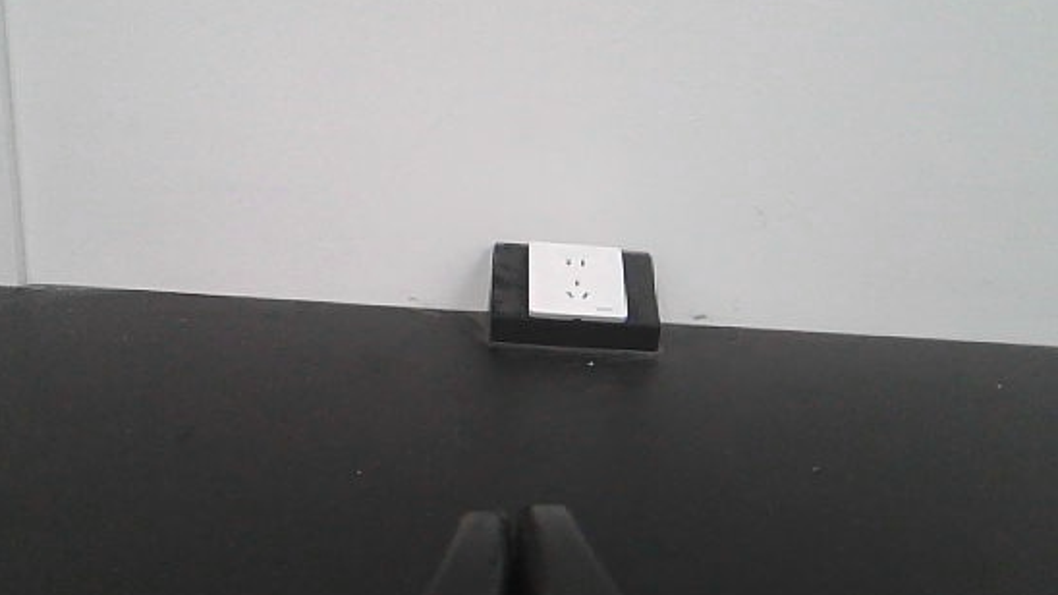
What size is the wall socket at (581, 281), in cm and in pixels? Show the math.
True size ≈ 8.4 cm
Edges: (530, 279), (624, 284)
Size in the image = √((624 - 530)² + (284 - 279)²) = 94 px
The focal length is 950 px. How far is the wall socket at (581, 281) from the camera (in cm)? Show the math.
Distance from the camera = focal length · true size / size in the image = 950 · 8.4 / 94 = 84.9 cm
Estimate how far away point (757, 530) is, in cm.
54.3
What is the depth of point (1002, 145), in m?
0.871
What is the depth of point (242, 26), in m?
0.807
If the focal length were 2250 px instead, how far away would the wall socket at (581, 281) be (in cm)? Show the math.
Distance from the camera = focal length · true size / size in the image = 2250 · 8.4 / 94 = 201.1 cm
